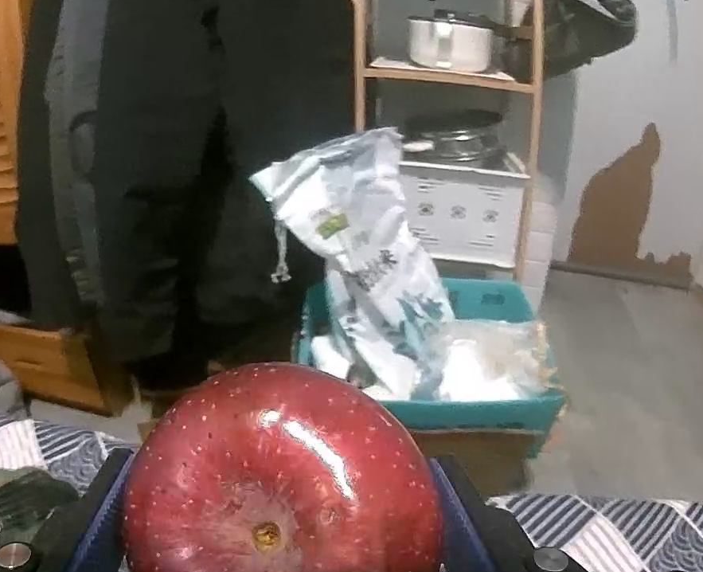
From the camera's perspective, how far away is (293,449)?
0.266ft

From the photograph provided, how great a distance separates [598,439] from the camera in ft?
3.236

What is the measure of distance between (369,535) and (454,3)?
1.057 meters

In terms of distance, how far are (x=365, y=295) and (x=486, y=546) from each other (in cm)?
54.2

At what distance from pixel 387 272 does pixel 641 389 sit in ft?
2.956

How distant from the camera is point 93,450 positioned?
435 mm

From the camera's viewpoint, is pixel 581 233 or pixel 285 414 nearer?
pixel 285 414

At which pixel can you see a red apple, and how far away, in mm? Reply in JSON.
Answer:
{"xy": [283, 529], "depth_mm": 74}

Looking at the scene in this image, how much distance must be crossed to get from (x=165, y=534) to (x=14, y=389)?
1.110 meters

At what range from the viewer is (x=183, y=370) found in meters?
0.907

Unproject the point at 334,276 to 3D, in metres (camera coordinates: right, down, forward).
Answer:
(-0.021, -0.012, 0.613)

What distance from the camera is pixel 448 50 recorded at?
2.368ft

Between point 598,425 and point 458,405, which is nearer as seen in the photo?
point 458,405

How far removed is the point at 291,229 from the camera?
575 mm

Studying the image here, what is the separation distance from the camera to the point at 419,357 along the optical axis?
636 mm

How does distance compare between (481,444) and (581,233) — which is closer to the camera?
(481,444)

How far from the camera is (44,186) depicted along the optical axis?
1.993ft

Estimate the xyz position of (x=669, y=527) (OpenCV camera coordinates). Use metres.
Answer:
(0.326, 0.222, 0.368)
